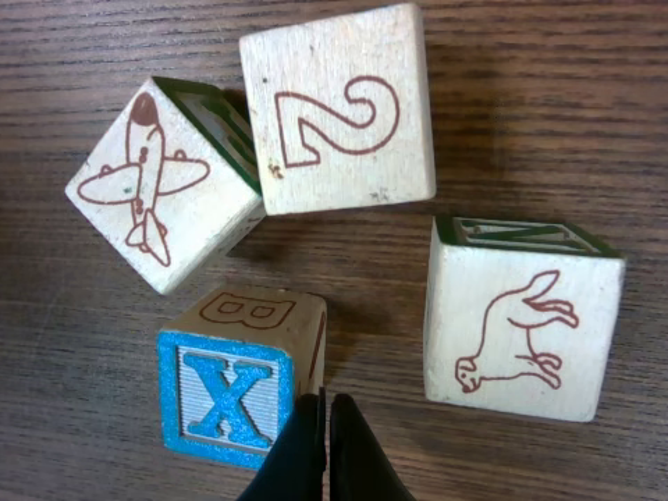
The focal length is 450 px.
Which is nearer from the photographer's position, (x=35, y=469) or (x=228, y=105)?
(x=228, y=105)

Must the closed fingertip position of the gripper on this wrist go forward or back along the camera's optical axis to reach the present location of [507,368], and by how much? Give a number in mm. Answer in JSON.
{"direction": "back", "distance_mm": 17}

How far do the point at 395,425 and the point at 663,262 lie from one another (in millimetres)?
73

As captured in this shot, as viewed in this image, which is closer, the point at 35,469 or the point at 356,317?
the point at 356,317

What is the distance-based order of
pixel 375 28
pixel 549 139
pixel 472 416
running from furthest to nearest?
1. pixel 472 416
2. pixel 549 139
3. pixel 375 28

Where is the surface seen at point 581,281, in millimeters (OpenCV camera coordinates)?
(39, 5, 72)

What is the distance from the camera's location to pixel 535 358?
0.08 m

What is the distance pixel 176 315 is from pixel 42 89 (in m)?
0.07

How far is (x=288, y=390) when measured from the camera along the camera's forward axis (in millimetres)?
88

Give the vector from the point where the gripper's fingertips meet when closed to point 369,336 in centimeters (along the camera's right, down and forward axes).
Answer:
(1.1, -1.3, 2.0)

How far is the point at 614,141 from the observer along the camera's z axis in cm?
9.3

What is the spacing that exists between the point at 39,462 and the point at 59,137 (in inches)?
4.42

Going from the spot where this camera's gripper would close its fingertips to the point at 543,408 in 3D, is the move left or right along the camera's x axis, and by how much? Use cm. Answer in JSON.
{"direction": "right", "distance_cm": 3.8}

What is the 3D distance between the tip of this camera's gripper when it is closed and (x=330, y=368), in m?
0.03

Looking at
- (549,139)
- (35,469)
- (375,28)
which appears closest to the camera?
(375,28)

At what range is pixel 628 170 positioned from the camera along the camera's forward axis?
0.09 m

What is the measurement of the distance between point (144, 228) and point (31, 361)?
0.09 m

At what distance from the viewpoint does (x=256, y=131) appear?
7.6 centimetres

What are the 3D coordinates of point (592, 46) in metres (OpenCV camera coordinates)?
(0.051, -0.040, 0.089)

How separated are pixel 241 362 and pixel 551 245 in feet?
0.20

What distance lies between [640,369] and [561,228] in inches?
1.66

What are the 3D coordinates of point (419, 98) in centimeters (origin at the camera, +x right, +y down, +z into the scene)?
(1.3, -2.4, 7.0)

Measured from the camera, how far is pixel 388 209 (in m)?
0.10

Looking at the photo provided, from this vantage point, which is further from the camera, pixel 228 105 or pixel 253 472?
pixel 253 472

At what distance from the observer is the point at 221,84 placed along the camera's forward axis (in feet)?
0.35

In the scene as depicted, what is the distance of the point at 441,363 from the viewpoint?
0.08m

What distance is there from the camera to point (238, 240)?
0.358 feet
